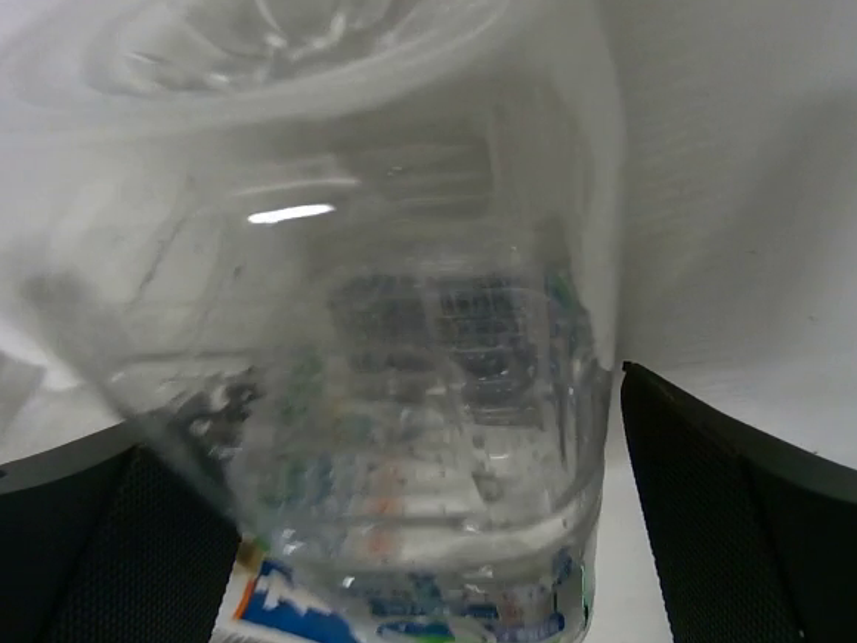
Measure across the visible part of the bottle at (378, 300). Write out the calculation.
Actual size: about 13.8 cm
Endpoints: (27, 300), (615, 300)
Size in pixels = 615 - 27 = 588 px
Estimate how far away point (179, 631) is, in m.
0.100
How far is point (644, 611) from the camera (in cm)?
28.5
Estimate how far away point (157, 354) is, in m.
0.145
